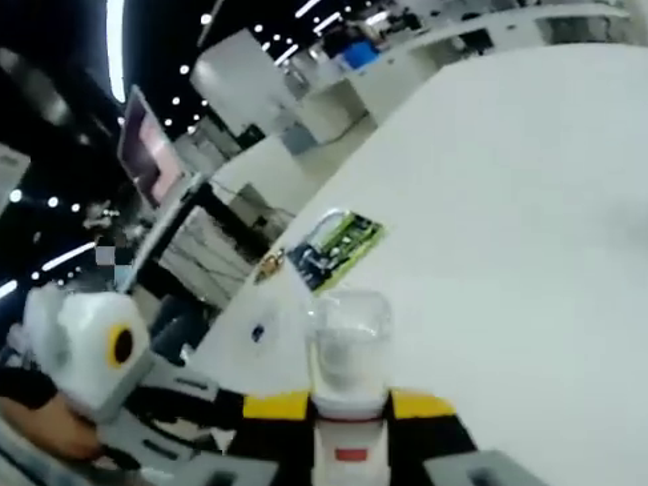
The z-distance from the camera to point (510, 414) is 0.12 m.
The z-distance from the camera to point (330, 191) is 0.53 m.
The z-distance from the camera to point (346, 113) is 3.52 m.
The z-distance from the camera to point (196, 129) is 4.66 m.
